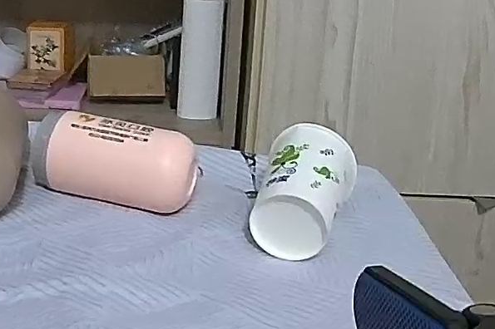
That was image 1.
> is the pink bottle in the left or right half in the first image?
left
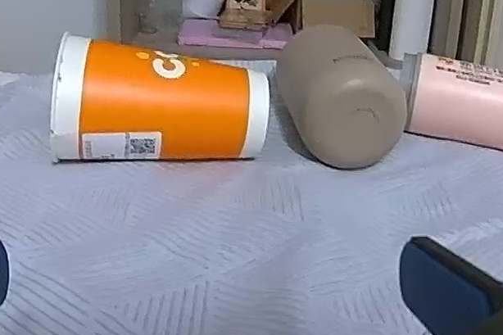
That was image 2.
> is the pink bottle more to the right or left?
right
